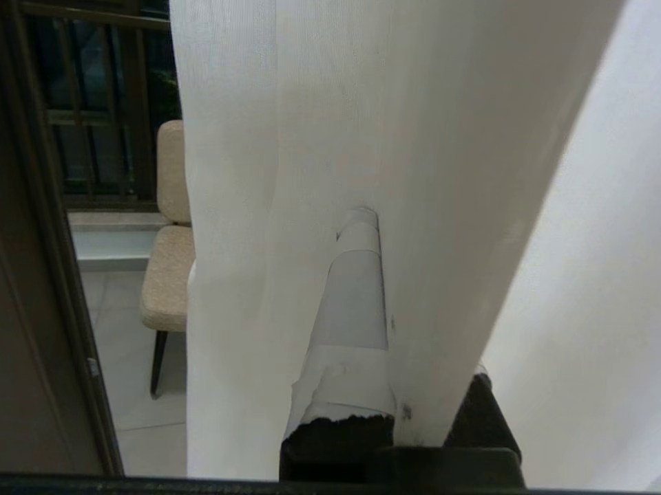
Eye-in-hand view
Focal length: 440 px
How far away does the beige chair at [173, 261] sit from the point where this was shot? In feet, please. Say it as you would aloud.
five feet
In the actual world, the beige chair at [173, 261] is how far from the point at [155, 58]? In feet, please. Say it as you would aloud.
three feet
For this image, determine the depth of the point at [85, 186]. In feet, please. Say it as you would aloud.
seven feet
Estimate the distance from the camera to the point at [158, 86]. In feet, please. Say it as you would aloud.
six feet
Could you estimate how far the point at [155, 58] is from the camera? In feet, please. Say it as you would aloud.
six feet
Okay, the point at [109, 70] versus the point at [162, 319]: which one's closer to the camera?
the point at [162, 319]
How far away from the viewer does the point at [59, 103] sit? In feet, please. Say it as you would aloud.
six feet
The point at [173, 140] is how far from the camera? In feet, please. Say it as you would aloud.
six feet
